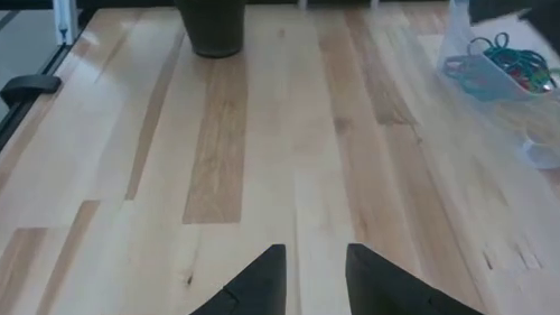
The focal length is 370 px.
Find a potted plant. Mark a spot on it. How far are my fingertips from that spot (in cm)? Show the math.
Where the fingertips would meet: pixel (318, 257), depth ~ 10.9 cm
Potted plant: pixel (210, 8), depth ~ 38.8 cm
Forward = object depth - fingertip depth = 38.8 - 10.9 = 27.9 cm
Right of the fingertips ~ -8.8 cm
Down from the fingertips ~ -21.8 cm
Distance = sqrt(forward**2 + right**2 + down**2) = sqrt(27.9**2 + (-8.8)**2 + (-21.8)**2) = 36.5 cm
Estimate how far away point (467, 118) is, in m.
0.369
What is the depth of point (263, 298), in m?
0.071
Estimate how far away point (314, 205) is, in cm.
29.7
